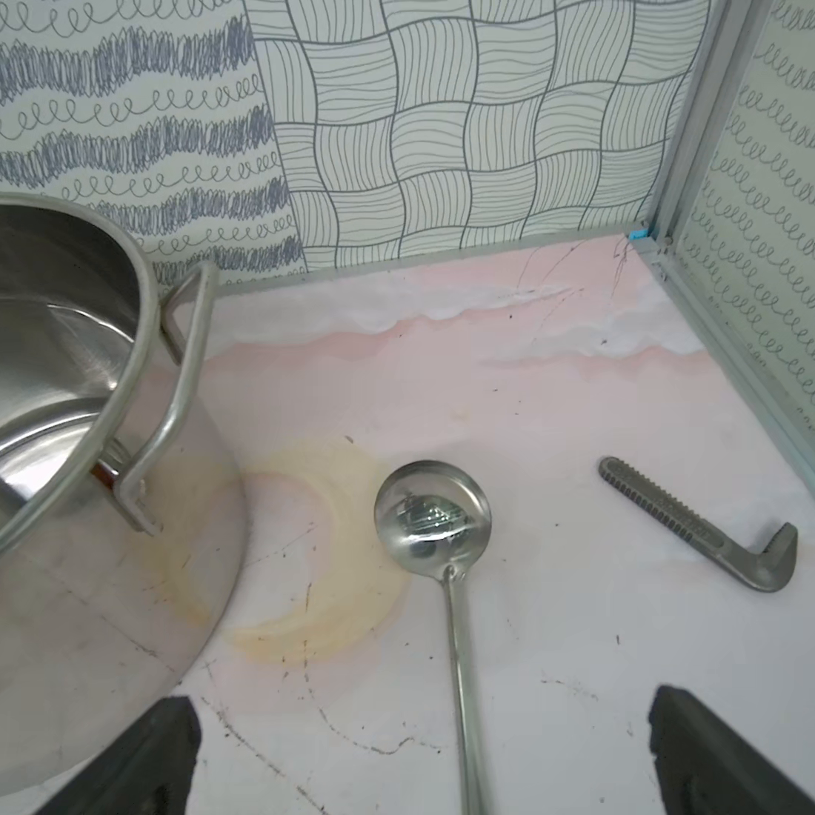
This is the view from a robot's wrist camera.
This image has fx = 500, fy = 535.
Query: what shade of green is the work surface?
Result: It isn't green, it's mostly white and pale pink with a yellowish curved mark.
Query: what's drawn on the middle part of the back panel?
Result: a wavy checkered grid of thin lines
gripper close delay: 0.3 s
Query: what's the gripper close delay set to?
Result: The gripper close delay is 0.3 s.
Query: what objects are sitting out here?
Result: A big metal pot, a metal ladle and a grey hooked metal bar with ridges.
Query: Does the grey hooked metal bar located at (x=705, y=530) appear on the left or right relative to the tool tip?
Result: right
Query: What advance is still needed to bring the fingertips level with the grey hooked metal bar located at (x=705, y=530)?
Result: roughly 198 mm
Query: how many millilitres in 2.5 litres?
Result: 2500 mL
